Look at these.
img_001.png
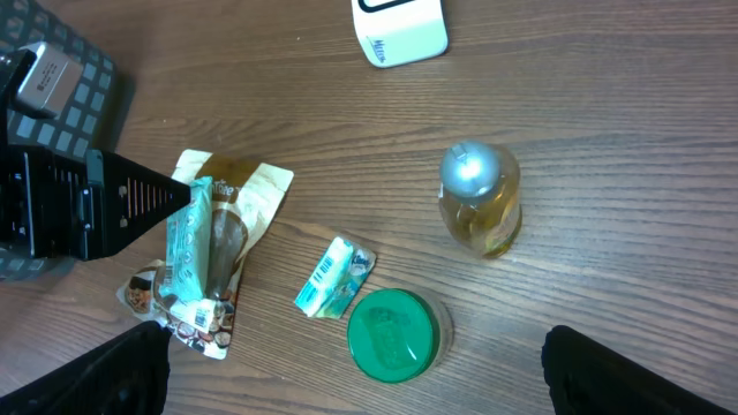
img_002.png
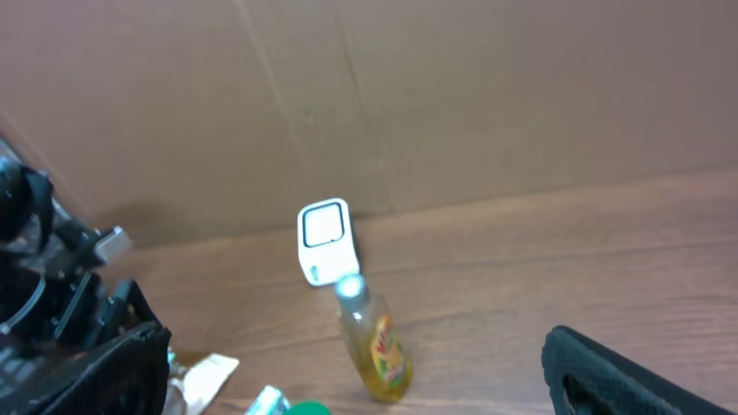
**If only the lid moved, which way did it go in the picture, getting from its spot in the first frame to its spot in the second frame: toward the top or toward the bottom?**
toward the bottom

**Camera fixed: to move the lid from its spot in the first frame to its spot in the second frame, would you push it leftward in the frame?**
yes

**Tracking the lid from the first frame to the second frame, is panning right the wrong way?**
yes

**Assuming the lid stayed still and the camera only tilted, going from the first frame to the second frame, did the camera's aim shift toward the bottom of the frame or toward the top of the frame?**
toward the top of the frame

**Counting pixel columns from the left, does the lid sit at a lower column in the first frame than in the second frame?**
no

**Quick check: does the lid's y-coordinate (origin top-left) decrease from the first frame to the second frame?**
no

